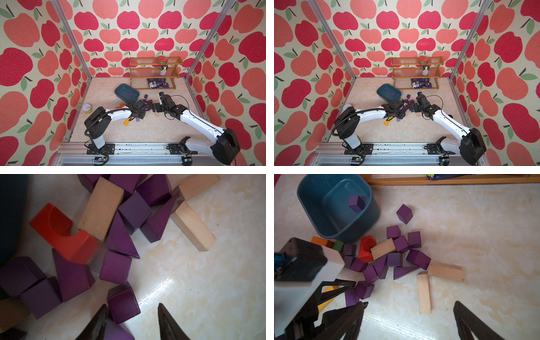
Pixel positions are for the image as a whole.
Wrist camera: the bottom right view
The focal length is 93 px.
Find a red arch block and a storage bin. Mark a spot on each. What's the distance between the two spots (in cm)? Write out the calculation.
Red arch block: at (367, 248), depth ≈ 24.2 cm
Storage bin: at (310, 210), depth ≈ 25.5 cm
Gap in the image plane ≈ 19.1 cm
Depth gap = 25.5 − 24.2 = 1.3 cm
Distance = √(gap in the image plane² + depth gap²) = √(19.1² + 1.3²) = 19.1 cm
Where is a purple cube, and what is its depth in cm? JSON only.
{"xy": [363, 289], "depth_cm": 21.1}
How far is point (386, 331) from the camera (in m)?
0.21
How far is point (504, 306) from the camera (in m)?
0.18
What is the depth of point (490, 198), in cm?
23.4
